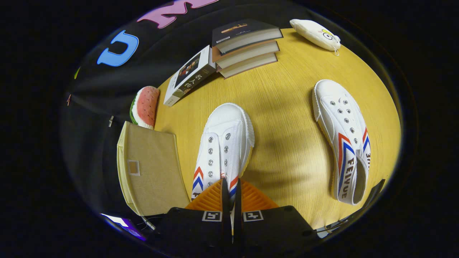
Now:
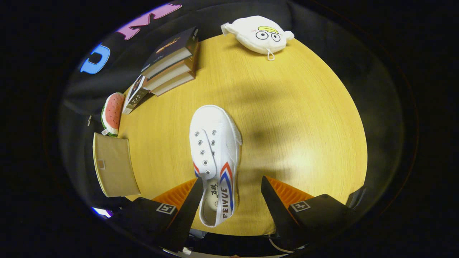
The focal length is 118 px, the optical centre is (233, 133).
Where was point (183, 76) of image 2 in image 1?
[266, 56]
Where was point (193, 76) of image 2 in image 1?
[276, 59]
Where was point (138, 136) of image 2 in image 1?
[196, 127]
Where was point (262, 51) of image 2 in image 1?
[329, 47]
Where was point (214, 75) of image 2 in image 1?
[300, 60]
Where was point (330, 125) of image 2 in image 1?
out of view
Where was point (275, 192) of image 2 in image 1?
on the gripper
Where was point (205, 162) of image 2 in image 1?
[352, 130]
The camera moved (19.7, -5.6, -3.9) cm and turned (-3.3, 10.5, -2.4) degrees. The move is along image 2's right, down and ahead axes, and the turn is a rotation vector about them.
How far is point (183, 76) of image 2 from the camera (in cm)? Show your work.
Same point in image 1: (266, 56)
Lens distortion: too large to triangulate
Depth by eye ≈ 27.7 cm
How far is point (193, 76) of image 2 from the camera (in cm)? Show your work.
Same point in image 1: (276, 59)
Lens distortion: too large to triangulate
Depth by eye ≈ 29.3 cm
